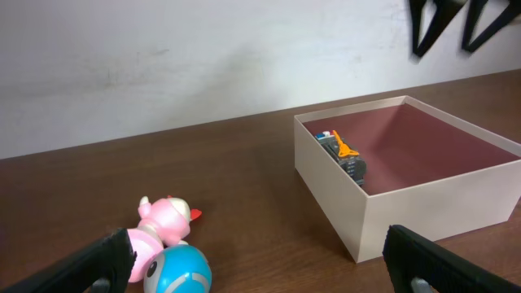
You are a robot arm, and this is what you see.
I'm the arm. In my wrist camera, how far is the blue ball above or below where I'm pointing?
Nudge it 119 mm down.
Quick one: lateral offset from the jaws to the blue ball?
69 mm to the left, approximately.
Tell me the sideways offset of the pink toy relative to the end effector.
Roughly 108 mm to the left for the pink toy.
